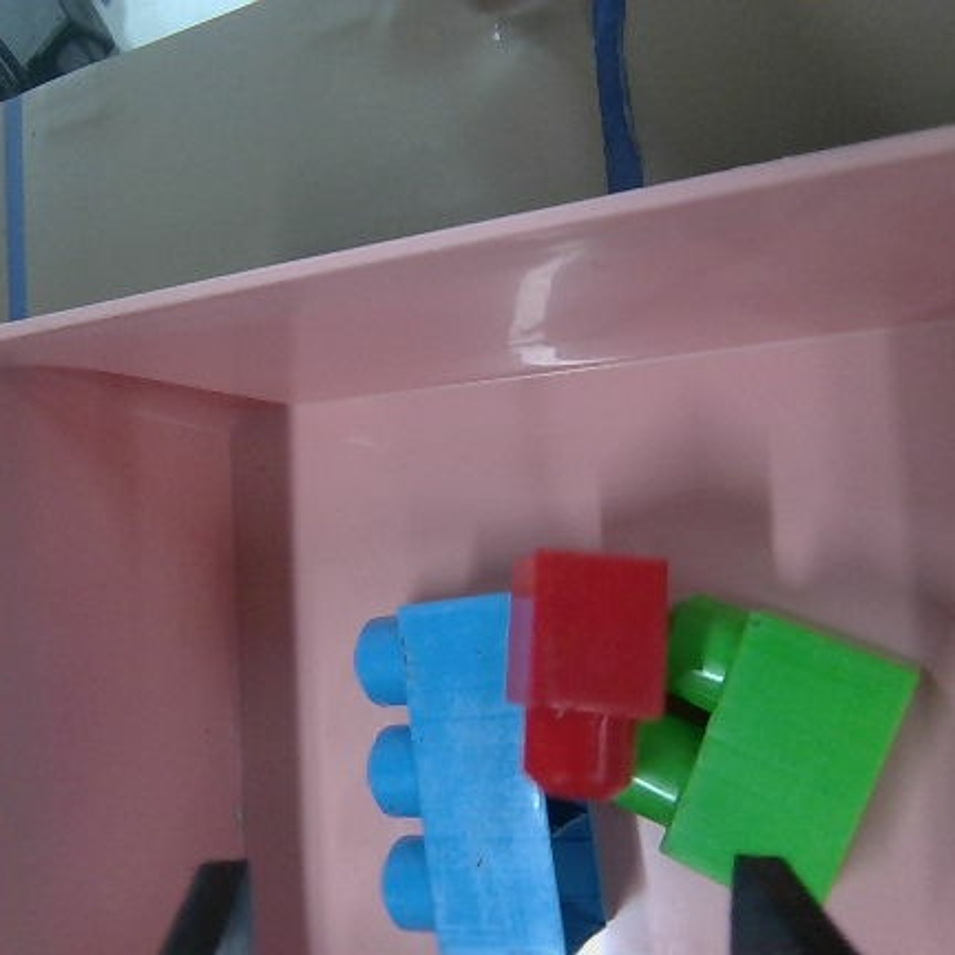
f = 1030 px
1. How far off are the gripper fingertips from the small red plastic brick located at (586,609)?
About 86mm
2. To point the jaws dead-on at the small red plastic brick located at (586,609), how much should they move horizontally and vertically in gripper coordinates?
27mm to the right, 32mm up
